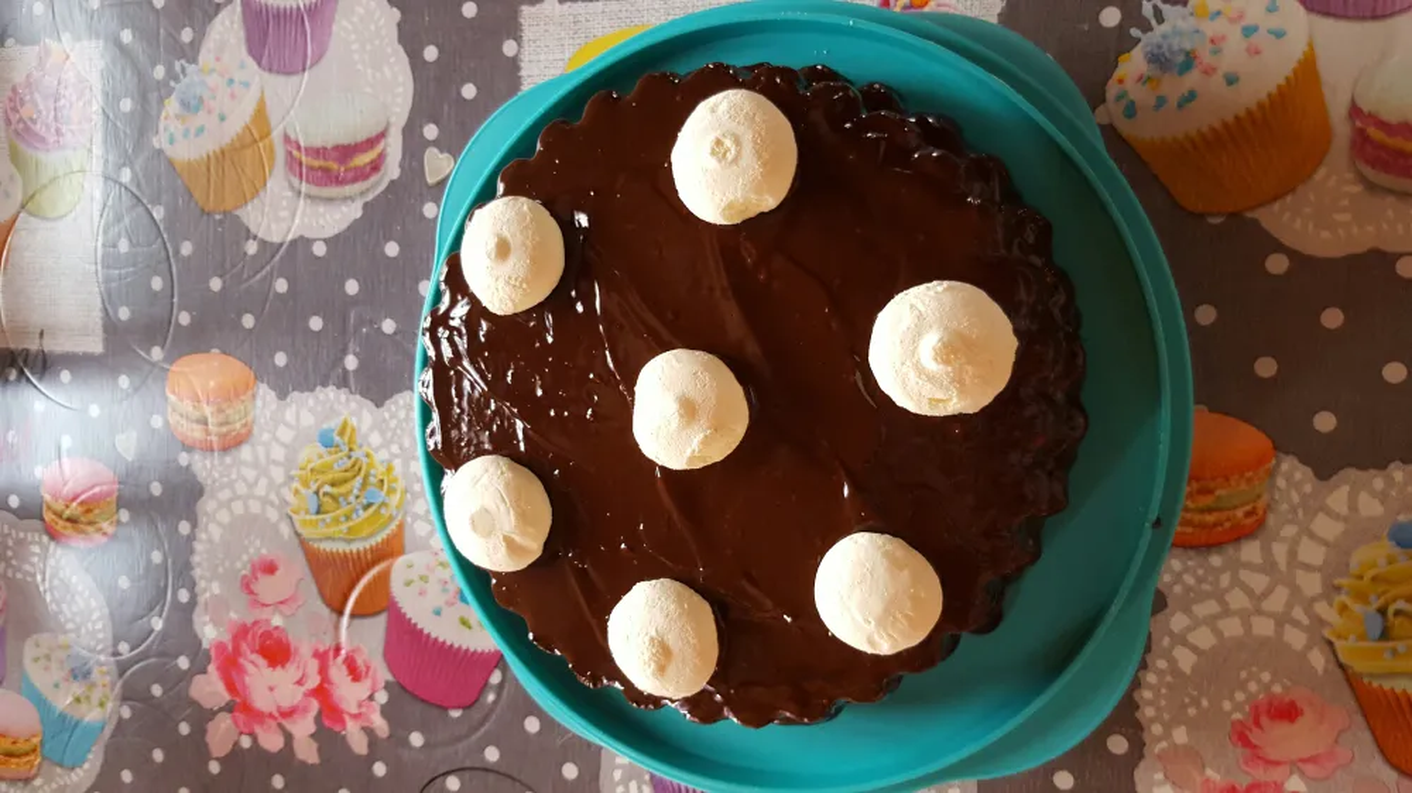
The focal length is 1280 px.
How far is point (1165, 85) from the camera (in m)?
0.585
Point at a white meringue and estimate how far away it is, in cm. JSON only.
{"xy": [942, 349], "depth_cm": 45.6}
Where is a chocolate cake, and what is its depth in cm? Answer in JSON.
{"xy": [787, 376], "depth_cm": 49.8}
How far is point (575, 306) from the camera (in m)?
0.521
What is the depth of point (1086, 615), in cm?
54.0
